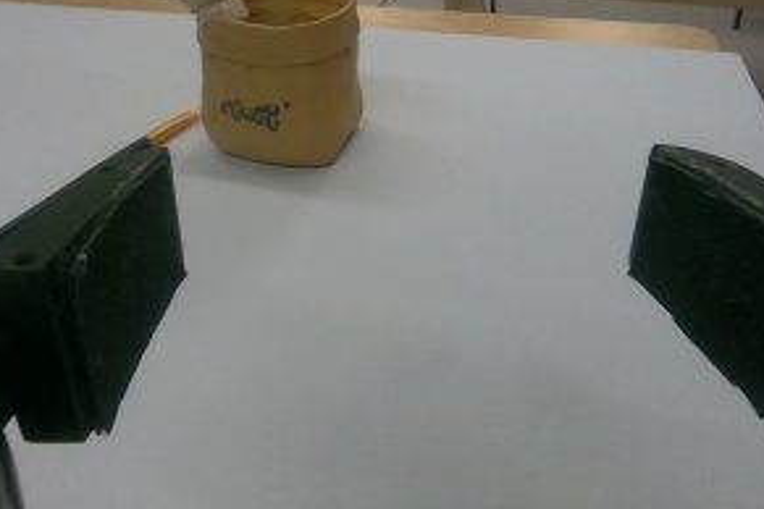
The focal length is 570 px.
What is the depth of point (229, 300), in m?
0.227
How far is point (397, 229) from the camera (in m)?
0.256
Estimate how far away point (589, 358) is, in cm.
19.4
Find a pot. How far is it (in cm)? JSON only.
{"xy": [284, 72], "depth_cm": 26.3}
